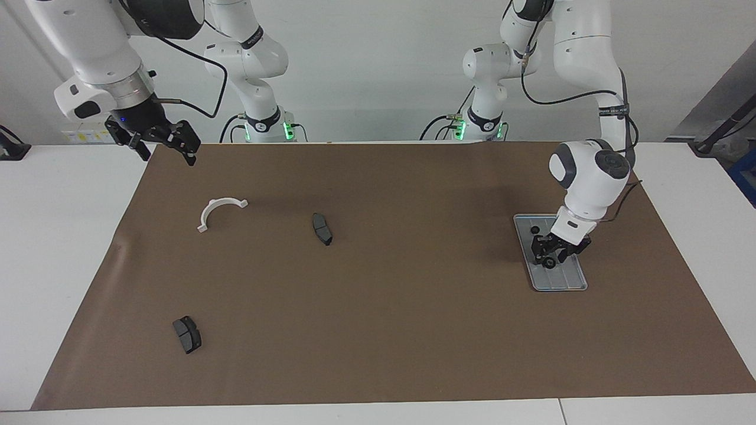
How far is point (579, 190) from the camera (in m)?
0.762
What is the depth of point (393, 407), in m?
0.775
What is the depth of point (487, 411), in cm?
77.5
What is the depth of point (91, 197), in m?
1.085
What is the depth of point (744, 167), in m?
2.122
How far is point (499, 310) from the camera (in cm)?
90.6
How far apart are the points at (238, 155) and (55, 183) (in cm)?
54.3
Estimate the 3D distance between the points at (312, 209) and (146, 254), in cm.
45.7
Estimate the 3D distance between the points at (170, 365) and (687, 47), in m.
2.378
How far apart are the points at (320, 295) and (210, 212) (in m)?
0.426
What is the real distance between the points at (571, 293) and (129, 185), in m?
1.308
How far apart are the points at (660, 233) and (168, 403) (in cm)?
134.6
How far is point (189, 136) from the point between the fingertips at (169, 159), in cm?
10.5
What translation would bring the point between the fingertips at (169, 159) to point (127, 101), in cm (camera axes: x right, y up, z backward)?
3.4, 6.4, 17.0
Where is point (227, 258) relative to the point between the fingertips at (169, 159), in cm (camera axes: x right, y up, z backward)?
0.7, -23.0, -25.5
